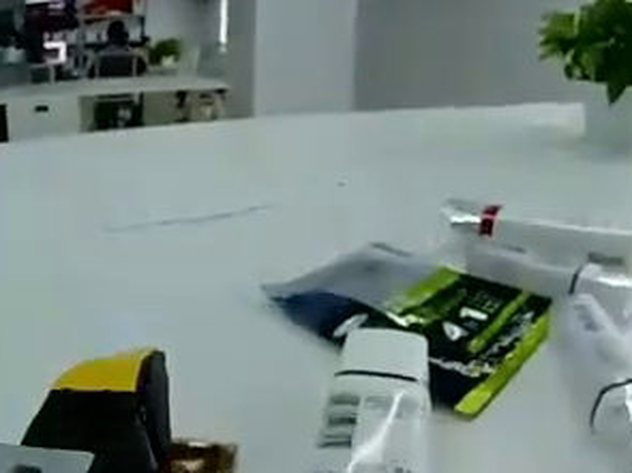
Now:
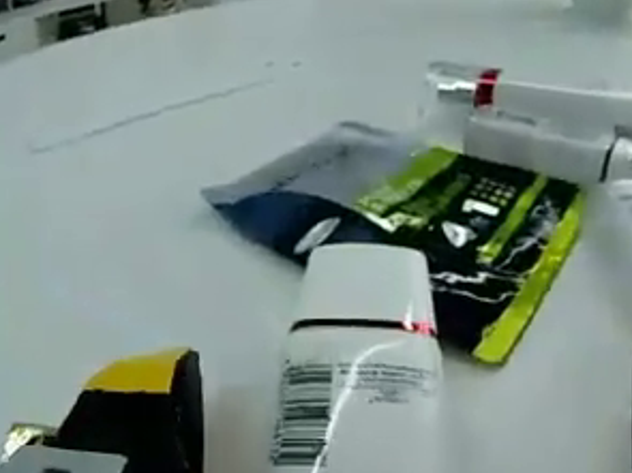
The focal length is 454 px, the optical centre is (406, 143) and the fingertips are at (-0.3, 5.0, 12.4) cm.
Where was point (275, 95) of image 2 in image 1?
[316, 213]
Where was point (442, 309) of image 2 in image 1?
[435, 375]
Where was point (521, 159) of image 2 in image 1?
[509, 279]
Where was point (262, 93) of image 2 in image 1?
[305, 210]
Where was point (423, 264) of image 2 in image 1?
[425, 344]
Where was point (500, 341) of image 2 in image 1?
[476, 401]
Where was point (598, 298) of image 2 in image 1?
[553, 377]
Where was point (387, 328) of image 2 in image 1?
[396, 377]
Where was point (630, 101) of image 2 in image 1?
[603, 234]
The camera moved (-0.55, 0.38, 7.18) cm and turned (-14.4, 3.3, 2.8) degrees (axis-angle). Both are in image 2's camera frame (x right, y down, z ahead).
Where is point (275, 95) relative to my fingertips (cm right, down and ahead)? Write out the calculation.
Same point in image 1: (316, 213)
Lens distortion: too large to triangulate
Depth: about 34.4 cm
Right of the camera: about -10.3 cm
Down from the camera: about -3.8 cm
Offset = (right, down, depth) - fingertips = (-10.3, -3.8, 34.4) - (-0.3, 5.0, 12.4) = (-10.0, -8.8, 22.0) cm
Is that point where the fingertips would close? no
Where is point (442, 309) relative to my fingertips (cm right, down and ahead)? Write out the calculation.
Same point in image 1: (435, 375)
Lens distortion: too large to triangulate
Depth: about 14.6 cm
Right of the camera: about 1.2 cm
Down from the camera: about 5.6 cm
Offset = (right, down, depth) - fingertips = (1.2, 5.6, 14.6) - (-0.3, 5.0, 12.4) = (1.5, 0.6, 2.2) cm
Is that point where the fingertips would close? no
